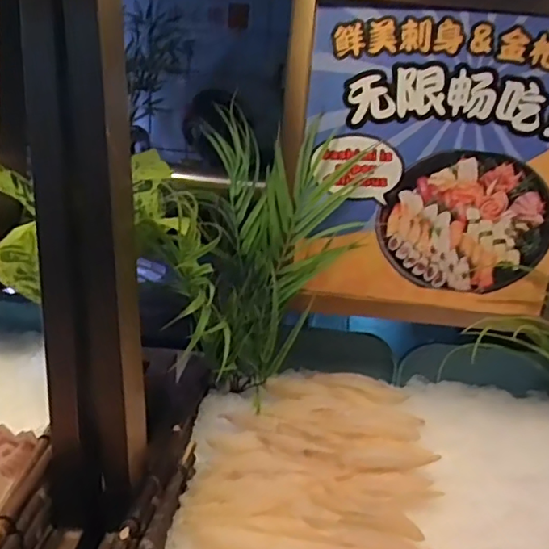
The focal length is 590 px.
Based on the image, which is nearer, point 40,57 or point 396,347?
point 40,57

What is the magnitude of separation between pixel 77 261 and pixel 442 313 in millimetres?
410

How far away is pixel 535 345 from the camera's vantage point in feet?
2.207

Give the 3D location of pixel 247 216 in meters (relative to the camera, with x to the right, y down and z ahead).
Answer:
(-0.031, -0.065, 0.670)

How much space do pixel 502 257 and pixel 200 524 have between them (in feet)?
1.425

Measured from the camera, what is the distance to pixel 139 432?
20.99 inches

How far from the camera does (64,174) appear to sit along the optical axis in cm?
45.6

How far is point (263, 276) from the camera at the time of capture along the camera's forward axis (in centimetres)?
66.5

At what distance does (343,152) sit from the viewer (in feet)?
2.147

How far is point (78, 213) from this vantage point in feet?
1.525

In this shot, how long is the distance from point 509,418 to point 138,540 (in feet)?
1.475

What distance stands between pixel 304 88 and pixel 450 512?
46.1cm

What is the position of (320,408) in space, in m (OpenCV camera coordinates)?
(0.055, 0.157, 0.682)

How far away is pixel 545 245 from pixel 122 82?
0.484 meters

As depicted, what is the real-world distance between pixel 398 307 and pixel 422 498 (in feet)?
0.726

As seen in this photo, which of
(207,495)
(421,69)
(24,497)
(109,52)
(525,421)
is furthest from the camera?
(525,421)

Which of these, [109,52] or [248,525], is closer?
[109,52]

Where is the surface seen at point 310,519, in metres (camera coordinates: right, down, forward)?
(0.033, 0.227, 0.535)

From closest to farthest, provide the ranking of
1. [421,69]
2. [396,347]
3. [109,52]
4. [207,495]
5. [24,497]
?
1. [109,52]
2. [24,497]
3. [207,495]
4. [421,69]
5. [396,347]

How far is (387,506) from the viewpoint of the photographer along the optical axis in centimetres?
54.8

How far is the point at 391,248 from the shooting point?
68.1 cm

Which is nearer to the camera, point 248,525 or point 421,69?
point 248,525

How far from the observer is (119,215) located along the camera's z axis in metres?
0.468
